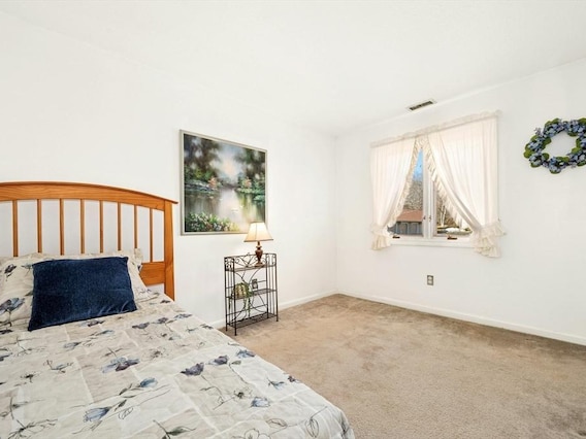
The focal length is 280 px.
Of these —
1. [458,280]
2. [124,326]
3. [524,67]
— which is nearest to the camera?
[124,326]

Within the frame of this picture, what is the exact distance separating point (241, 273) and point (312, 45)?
95.0 inches

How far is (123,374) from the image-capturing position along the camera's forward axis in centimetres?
107

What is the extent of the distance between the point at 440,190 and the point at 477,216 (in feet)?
1.69

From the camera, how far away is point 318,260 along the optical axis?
4236mm

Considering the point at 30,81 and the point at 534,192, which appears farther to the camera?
the point at 534,192

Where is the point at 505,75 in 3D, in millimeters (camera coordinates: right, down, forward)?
(2094, -1417, 2693)

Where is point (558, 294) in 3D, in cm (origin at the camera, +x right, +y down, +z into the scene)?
(248, 70, 252)

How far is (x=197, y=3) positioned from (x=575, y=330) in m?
4.02

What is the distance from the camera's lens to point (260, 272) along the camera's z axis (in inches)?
140

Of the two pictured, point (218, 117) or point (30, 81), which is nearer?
point (30, 81)

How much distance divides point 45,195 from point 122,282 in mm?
893

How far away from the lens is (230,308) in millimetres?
3175

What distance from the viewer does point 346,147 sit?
14.5ft

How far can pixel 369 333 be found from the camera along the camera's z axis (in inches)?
111

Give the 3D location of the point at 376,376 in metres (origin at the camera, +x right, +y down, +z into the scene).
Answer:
(0.61, 1.14, 2.02)

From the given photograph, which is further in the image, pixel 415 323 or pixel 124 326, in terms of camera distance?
pixel 415 323

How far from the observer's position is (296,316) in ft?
11.1

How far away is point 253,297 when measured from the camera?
3.32m

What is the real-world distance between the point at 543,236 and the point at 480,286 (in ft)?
2.55

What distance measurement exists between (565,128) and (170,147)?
366cm

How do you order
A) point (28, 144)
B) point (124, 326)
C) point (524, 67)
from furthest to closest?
point (524, 67)
point (28, 144)
point (124, 326)

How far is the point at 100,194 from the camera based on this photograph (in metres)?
2.30
